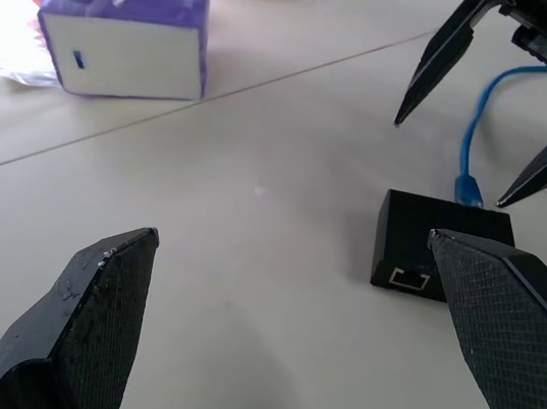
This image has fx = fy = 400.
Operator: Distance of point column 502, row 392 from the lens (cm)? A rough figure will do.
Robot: 7 centimetres
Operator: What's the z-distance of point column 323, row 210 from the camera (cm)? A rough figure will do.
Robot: 21 centimetres
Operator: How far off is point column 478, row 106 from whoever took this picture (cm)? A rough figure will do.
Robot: 29 centimetres
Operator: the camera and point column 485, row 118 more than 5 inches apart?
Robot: yes
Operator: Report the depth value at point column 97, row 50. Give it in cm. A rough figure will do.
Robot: 23 centimetres
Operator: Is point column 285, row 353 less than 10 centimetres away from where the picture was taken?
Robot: no
